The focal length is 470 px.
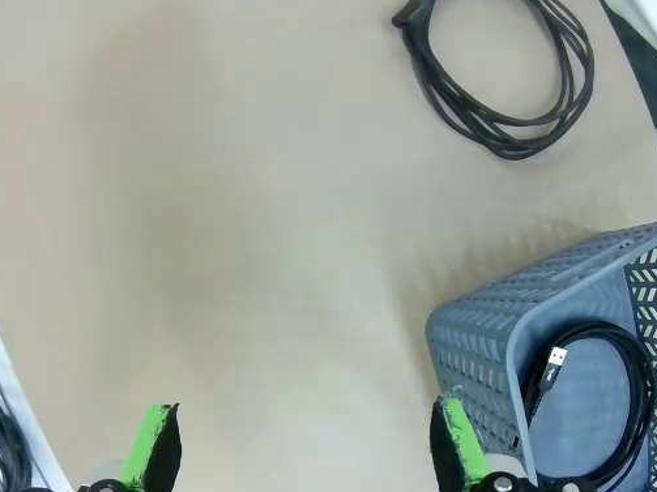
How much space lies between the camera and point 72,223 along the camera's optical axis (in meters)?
0.286

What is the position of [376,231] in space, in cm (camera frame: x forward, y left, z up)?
(32.4, -3.3, 1.0)

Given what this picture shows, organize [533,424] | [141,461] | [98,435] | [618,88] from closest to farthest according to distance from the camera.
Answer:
[141,461]
[98,435]
[533,424]
[618,88]

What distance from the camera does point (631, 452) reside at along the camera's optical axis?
0.345 metres

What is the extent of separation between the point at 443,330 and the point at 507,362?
9.3 centimetres

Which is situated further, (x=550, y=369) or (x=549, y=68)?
(x=549, y=68)

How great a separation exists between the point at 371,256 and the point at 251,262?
82mm

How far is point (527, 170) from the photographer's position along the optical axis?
35.0 cm

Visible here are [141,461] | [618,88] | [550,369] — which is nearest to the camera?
[141,461]

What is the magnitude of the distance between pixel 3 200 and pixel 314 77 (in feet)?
0.781

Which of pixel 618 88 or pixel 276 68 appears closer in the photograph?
pixel 276 68

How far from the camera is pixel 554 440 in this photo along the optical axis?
1.132ft

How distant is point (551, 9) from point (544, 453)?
391mm

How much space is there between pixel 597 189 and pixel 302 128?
0.257m

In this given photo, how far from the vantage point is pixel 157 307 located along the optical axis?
29.5 cm

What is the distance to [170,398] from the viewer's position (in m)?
0.294

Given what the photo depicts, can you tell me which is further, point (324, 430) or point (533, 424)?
point (533, 424)

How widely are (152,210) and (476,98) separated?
9.95 inches

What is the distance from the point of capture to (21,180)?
0.280 metres

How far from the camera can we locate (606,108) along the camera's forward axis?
0.371 m

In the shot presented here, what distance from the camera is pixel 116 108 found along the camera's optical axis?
294 millimetres

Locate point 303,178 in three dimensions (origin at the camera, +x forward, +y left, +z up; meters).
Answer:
(0.316, 0.016, 0.046)

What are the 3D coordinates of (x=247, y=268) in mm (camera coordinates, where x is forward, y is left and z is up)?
(307, 53, -14)
